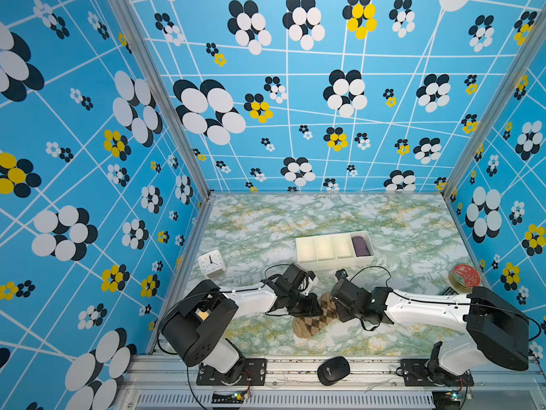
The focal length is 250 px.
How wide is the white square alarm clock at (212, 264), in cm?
9.6
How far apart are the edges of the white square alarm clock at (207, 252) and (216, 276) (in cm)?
10.6
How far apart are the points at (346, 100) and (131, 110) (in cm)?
70.2
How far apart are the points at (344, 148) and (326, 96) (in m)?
0.235
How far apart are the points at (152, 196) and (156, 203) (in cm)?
3.4
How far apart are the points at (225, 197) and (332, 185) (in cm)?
52.3
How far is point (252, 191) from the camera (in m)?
1.260
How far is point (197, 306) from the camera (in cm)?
50.8
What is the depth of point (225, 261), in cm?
99.4
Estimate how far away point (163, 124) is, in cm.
92.6
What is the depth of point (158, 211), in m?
0.902
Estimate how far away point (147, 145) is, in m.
0.841
